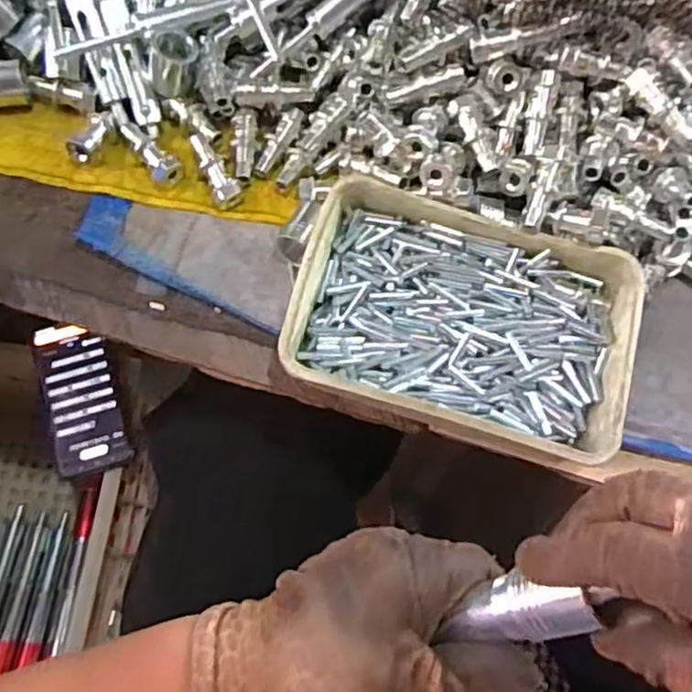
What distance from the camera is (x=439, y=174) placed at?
413 millimetres

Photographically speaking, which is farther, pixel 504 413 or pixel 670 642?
pixel 504 413

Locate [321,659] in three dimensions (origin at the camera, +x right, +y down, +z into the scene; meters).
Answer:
(-0.010, 0.130, 0.276)

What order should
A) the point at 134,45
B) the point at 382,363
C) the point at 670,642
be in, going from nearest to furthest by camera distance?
1. the point at 670,642
2. the point at 382,363
3. the point at 134,45

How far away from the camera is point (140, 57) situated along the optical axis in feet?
1.443

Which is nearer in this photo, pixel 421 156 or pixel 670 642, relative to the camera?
pixel 670 642

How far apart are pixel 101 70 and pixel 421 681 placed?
16.01 inches

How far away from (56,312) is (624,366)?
0.348 meters

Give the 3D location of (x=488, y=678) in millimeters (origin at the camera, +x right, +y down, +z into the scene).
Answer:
(59, 138, 277)

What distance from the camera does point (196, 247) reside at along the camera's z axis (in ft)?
1.437

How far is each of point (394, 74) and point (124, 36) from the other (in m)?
0.178

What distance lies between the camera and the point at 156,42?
42.5 cm

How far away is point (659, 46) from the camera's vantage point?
0.405 metres

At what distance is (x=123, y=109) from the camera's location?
44.7cm

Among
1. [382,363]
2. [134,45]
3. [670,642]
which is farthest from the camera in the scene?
[134,45]

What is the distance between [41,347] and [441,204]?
0.456 m

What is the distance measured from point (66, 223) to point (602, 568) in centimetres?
37.5

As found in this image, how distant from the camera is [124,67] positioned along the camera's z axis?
1.450 feet

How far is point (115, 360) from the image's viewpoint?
26.66 inches

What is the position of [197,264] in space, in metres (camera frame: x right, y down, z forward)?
(-0.096, -0.052, 0.430)

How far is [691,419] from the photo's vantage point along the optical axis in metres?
0.418

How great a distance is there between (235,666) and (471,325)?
23.0cm

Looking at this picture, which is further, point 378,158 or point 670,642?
point 378,158
